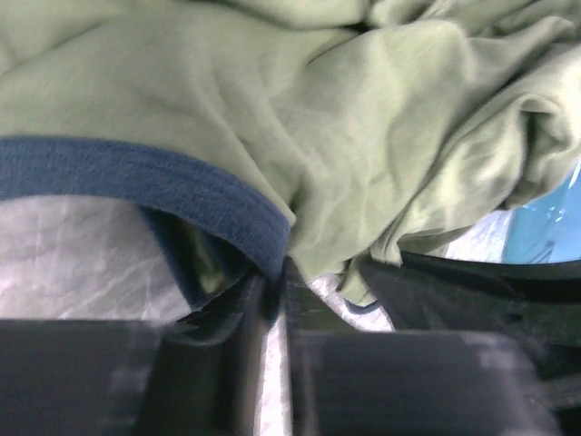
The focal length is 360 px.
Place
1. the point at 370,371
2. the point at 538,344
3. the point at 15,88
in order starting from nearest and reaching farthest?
the point at 370,371, the point at 15,88, the point at 538,344

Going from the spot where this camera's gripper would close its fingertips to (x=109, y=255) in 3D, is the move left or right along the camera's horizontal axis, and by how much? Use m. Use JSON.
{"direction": "left", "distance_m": 0.066}

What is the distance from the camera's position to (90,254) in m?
0.135

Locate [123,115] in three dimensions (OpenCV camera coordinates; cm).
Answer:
(-5.1, -3.2, 10.9)

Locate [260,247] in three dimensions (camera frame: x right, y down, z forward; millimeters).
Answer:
(-10, 9, 123)

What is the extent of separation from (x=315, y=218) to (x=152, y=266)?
0.074 meters

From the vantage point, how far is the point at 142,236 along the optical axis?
14.6 cm

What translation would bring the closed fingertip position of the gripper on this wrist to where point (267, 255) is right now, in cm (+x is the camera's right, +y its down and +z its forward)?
(-0.2, -0.5, -2.5)

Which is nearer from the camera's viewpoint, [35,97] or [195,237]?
[35,97]

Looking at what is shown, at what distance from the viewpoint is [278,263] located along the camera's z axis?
127 mm

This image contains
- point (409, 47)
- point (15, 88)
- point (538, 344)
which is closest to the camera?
point (15, 88)

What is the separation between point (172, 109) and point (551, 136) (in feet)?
0.467

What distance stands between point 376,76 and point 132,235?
11.9cm

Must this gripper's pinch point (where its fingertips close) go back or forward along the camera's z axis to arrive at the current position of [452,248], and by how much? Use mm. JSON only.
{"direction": "forward", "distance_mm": 200}

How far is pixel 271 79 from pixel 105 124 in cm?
6.4

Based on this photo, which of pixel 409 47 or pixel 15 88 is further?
pixel 409 47

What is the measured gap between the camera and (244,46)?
0.430ft

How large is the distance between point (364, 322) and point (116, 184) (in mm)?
228

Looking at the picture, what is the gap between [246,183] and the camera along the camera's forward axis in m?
0.121

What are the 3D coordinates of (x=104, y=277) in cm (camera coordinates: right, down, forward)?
(-7.4, 2.3, 14.2)

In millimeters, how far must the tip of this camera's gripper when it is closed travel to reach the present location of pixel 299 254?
11

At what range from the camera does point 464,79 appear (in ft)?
0.491

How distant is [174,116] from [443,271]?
143 millimetres

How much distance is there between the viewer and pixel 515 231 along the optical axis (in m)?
0.448

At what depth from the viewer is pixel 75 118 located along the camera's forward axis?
0.346 ft

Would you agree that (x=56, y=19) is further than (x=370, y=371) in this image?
Yes

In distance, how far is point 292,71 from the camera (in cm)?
14.4
